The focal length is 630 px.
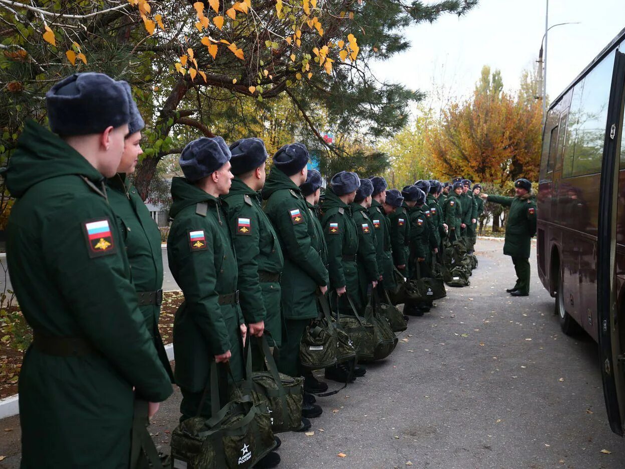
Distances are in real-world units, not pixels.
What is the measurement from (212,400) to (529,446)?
7.78ft

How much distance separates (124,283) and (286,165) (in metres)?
3.14

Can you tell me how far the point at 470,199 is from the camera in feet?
54.9

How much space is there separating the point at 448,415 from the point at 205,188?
2.83m

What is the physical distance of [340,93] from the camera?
8.79m

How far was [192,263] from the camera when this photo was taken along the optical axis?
11.5ft

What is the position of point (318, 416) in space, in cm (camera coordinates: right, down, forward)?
(5, 149, 518)

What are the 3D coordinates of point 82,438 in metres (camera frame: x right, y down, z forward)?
(-0.78, 0.69, 2.16)

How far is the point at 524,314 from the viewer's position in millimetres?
9794

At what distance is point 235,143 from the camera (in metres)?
4.51

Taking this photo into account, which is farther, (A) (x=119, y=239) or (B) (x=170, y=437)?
(B) (x=170, y=437)

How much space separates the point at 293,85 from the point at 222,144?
4786mm

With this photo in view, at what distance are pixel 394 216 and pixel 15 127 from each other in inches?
204

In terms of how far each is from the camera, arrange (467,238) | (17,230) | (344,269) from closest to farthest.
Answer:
1. (17,230)
2. (344,269)
3. (467,238)

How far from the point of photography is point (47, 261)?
6.68ft

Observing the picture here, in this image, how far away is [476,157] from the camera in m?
32.0

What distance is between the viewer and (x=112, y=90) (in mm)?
2241

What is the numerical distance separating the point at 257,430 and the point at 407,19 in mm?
6432

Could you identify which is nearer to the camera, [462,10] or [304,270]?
[304,270]

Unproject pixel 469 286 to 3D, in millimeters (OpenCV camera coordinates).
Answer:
(3271, 1085, 13109)

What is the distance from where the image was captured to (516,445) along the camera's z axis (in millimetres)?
4507

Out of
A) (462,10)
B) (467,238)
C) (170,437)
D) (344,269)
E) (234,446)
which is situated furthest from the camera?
(467,238)

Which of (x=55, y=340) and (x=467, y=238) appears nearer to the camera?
(x=55, y=340)
